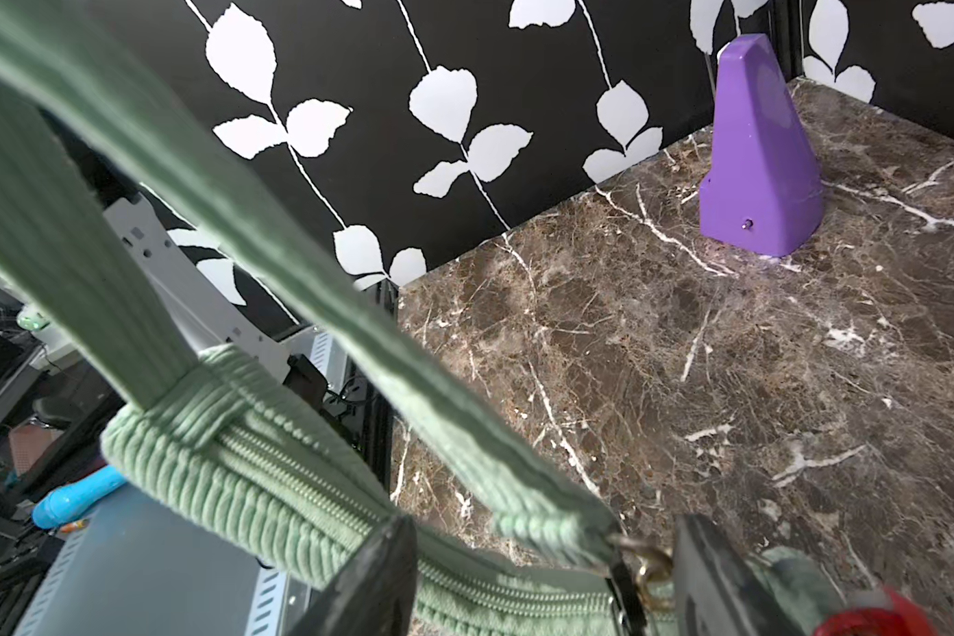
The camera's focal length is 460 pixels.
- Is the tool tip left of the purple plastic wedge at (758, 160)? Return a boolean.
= true
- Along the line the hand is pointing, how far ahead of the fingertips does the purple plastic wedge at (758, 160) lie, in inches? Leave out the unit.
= 14.8
